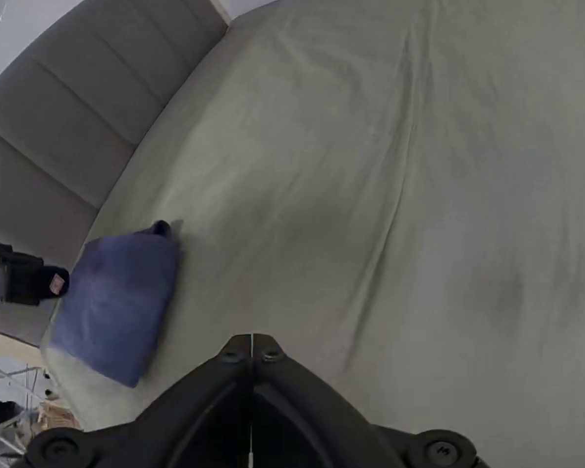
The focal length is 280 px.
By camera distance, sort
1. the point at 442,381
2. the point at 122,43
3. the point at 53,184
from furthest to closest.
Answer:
1. the point at 122,43
2. the point at 53,184
3. the point at 442,381

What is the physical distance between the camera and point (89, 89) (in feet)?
1.374

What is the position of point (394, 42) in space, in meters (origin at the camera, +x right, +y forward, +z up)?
(0.162, 0.335, 0.278)

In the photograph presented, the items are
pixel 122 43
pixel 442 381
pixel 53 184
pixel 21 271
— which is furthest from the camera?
pixel 122 43

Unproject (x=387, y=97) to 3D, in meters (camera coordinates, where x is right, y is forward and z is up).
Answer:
(0.115, 0.289, 0.154)

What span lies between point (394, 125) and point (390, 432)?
10.82 inches

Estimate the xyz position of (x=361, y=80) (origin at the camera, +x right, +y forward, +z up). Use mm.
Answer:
(96, 322, 197)

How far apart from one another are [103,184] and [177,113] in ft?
0.733

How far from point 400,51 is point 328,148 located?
0.201 meters

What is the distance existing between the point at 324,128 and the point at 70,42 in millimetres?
562

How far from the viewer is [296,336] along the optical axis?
0.209 metres

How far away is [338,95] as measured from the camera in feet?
1.070

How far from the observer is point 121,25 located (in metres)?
0.448

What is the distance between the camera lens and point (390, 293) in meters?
0.196

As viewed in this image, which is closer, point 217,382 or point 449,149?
point 217,382

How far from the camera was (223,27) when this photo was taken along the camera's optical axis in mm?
755

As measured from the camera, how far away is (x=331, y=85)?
0.342 m

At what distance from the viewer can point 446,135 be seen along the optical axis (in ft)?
0.773

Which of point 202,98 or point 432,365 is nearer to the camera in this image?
point 432,365

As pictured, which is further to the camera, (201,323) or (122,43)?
(122,43)

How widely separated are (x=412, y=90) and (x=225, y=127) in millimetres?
274

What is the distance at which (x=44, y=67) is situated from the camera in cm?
32.2

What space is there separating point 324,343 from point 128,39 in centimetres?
73.3
